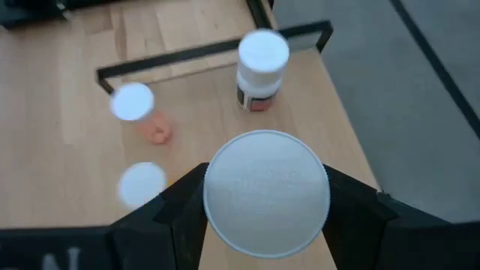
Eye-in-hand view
Query: Is the small pink bottle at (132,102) down or up from the round white cap at (142,184) as it appears in the image?
Result: Up
Query: Is the small pink bottle skinnier than 0.01 m? Reply YES or NO.
Result: NO
Query: Should the small pink bottle go left or right if it is to be horizontally centred in this photo?
Result: Right
